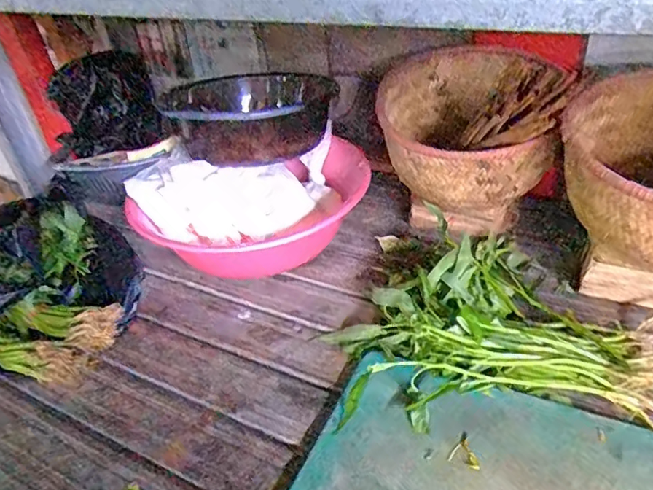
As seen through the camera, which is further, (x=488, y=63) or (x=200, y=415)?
(x=488, y=63)

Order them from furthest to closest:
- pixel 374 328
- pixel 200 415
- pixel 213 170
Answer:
pixel 213 170 → pixel 374 328 → pixel 200 415

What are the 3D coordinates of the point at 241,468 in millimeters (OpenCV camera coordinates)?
(-85, 225, 522)

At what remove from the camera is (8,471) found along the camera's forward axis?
0.549 metres

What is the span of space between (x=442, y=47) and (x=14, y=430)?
78.0 cm

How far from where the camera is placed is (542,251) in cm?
75.8

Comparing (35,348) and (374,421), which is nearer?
(374,421)

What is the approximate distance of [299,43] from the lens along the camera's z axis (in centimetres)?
107.4

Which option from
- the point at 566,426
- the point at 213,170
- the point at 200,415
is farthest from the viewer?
the point at 213,170

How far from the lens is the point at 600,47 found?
786mm

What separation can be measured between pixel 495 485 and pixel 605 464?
0.345 feet

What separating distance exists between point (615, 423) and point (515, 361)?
0.353ft

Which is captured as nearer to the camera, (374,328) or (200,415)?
(200,415)

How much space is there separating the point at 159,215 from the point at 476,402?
1.708 ft

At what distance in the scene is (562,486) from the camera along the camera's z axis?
0.463m

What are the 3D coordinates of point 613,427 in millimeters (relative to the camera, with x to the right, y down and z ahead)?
(282, 180, 506)

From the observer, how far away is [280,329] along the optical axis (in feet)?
2.213

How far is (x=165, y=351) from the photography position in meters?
0.654

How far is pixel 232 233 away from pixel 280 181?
0.114 metres

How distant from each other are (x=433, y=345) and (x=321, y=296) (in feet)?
0.667

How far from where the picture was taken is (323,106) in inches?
33.66

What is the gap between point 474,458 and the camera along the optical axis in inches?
19.43

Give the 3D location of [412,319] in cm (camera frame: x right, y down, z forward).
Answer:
(10.1, 8.7, 60.4)
